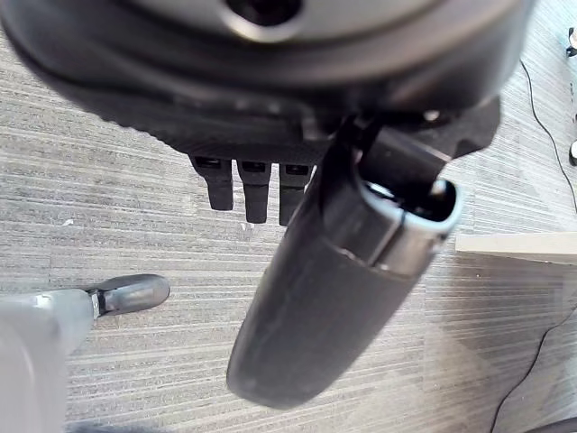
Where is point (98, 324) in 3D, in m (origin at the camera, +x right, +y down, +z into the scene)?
(-0.387, 0.185, 0.524)

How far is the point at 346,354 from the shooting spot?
71 mm

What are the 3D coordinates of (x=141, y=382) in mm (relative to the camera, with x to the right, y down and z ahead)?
(-320, 311, 551)

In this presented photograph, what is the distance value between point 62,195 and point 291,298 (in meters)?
0.635

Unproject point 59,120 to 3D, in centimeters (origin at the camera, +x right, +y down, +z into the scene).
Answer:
(-45.8, -20.3, 51.4)

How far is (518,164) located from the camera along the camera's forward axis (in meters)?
1.089

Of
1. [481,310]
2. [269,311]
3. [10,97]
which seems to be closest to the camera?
[269,311]

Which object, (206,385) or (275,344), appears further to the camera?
(206,385)

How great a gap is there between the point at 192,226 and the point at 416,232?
23.73 inches

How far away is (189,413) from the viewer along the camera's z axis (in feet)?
1.914

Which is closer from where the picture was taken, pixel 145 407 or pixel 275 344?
pixel 275 344

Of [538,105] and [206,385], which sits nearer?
[206,385]

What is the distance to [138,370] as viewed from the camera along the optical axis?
54.9cm

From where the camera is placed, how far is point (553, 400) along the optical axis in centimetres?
117.0

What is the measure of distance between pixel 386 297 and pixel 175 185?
611 millimetres

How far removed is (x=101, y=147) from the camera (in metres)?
0.540

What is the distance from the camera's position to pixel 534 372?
111.2cm

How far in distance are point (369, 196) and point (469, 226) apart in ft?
3.515

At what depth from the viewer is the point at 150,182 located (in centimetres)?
57.0

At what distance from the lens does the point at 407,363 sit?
0.836 metres

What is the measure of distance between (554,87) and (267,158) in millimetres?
1755

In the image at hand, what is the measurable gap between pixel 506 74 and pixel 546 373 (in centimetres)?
163.5

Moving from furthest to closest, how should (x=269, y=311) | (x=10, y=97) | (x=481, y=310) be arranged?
(x=481, y=310), (x=10, y=97), (x=269, y=311)
